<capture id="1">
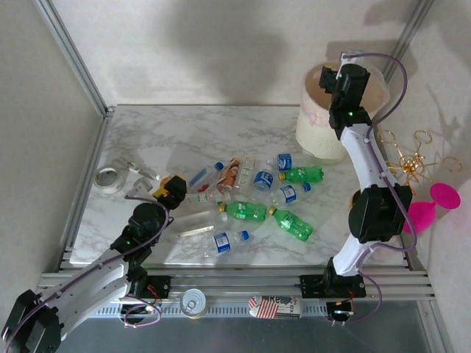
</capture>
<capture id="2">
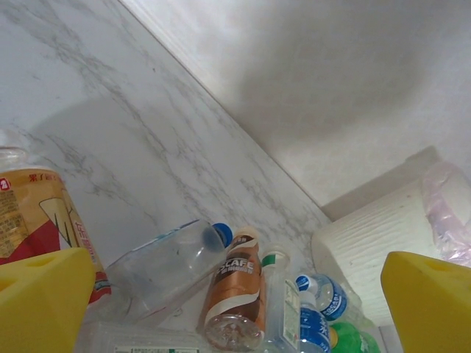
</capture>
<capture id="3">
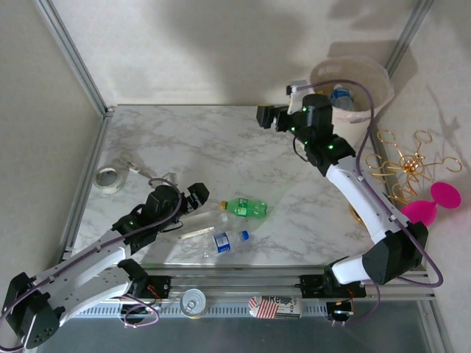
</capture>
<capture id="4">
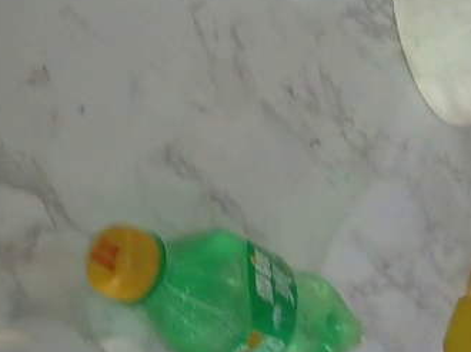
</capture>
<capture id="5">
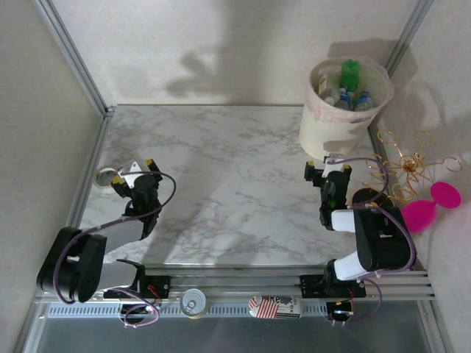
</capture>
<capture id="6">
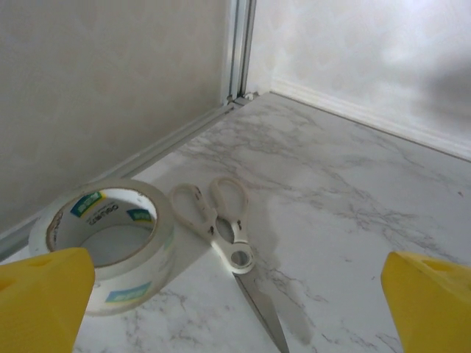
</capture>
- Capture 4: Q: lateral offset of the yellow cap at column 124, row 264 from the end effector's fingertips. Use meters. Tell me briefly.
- Something like 0.016 metres left.
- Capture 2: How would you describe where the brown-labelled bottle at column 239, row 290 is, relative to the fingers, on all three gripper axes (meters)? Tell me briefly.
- 0.002 metres right, 0.160 metres down and 0.118 metres forward to get there.
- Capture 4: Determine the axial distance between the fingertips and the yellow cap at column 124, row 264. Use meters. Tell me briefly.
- Around 0.101 metres to go.
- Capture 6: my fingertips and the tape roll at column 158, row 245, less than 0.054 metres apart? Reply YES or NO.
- NO
